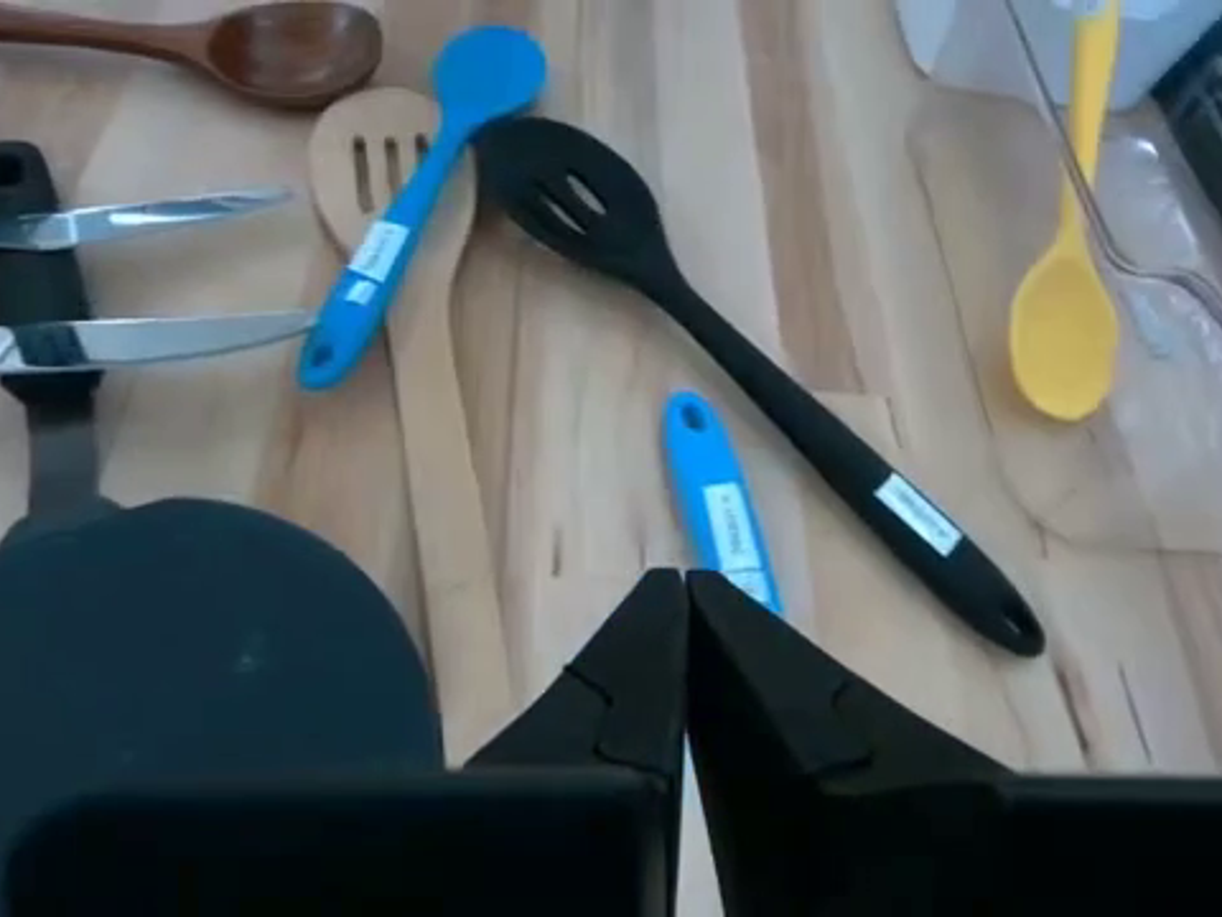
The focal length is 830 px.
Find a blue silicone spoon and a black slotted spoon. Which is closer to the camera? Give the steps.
Blue silicone spoon: at (703, 469), depth ≈ 26.4 cm
Black slotted spoon: at (574, 194), depth ≈ 31.9 cm
Comparison: 26.4 < 31.9
Closer: blue silicone spoon
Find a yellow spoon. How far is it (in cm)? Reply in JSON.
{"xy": [1060, 332], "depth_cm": 30.9}
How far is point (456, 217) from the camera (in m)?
0.311
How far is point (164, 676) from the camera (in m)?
0.194
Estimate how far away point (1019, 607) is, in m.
0.257
